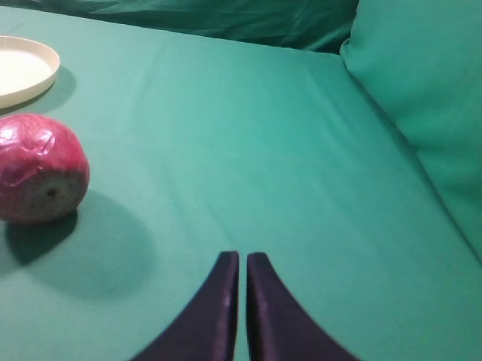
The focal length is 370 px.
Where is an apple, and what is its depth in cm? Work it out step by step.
Position in the image: (40, 169)
Edges: (44, 116), (44, 221)
Apparent span = 221 − 116 = 105 px
True span ≈ 7.3 cm
Distance from the camera = focal length × true span ÷ apparent span = 370 × 7.3 ÷ 105 = 25.7 cm
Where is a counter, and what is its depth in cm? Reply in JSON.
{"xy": [286, 150], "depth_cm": 40.5}
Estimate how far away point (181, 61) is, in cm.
55.6
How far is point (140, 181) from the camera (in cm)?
33.9
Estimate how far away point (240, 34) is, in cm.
71.3
